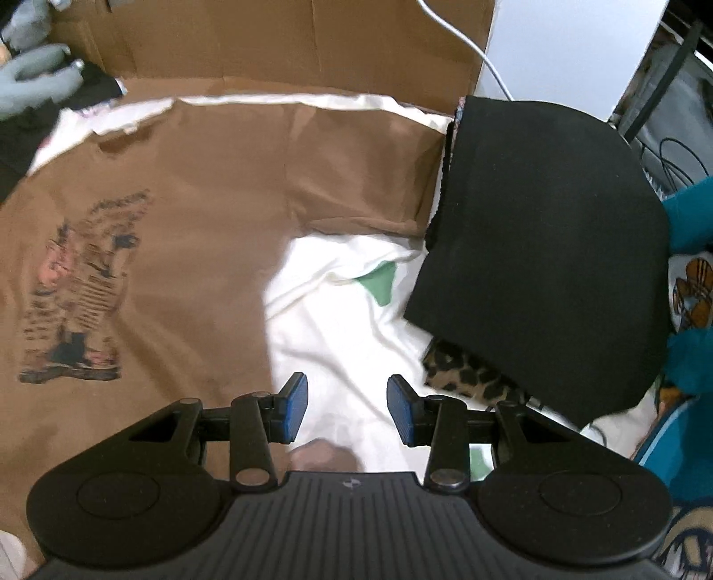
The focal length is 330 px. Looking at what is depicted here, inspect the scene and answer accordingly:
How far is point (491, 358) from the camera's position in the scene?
0.24m

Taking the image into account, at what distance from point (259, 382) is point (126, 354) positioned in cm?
14.2

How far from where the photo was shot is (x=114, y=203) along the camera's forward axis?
338mm

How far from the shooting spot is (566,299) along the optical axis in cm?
22.0

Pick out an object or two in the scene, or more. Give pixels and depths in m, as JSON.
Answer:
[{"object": "cardboard wall", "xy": [267, 40], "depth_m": 0.401}, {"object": "white bed sheet", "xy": [339, 321], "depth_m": 0.282}]

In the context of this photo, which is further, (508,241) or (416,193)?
(416,193)

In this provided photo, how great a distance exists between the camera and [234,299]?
288 millimetres

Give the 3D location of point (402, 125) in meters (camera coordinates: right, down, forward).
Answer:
(0.057, -0.213, 0.361)

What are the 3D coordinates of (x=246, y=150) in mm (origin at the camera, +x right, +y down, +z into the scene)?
(-134, -187, 366)

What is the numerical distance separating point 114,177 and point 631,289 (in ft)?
2.04

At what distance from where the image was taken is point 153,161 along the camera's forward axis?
36.4 cm

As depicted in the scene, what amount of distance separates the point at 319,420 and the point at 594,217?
288mm

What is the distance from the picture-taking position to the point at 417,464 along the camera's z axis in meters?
0.24

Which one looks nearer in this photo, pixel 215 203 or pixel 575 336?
pixel 575 336

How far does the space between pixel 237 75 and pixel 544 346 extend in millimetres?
627

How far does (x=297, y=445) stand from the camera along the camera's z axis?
24.3 cm

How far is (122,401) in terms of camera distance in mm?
246

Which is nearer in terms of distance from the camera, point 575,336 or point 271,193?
point 575,336
